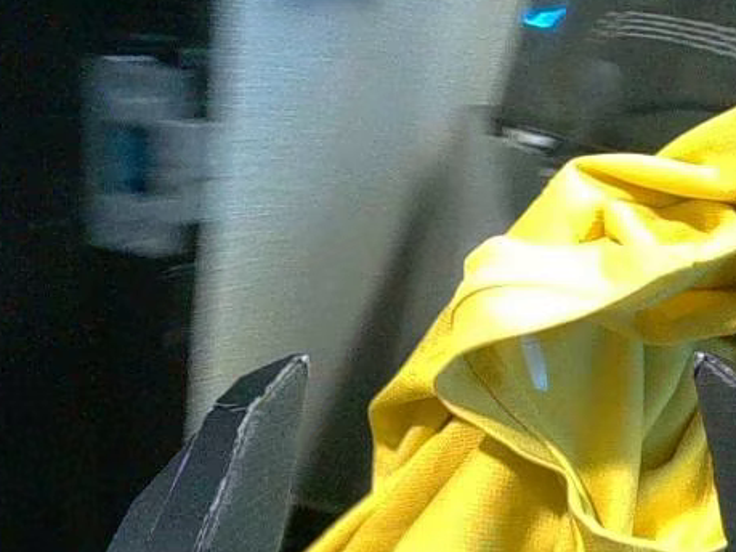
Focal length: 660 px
i need the depth for the spot at pixel (563, 284)
(Unit: centimetres) Leave out the unit. -> 13.9
Which is at less depth: the spot at pixel (188, 544) or the spot at pixel (592, 185)? -> spot at pixel (188, 544)
Is the spot at pixel (502, 536) or the spot at pixel (249, 442) the nearer one? -> spot at pixel (249, 442)
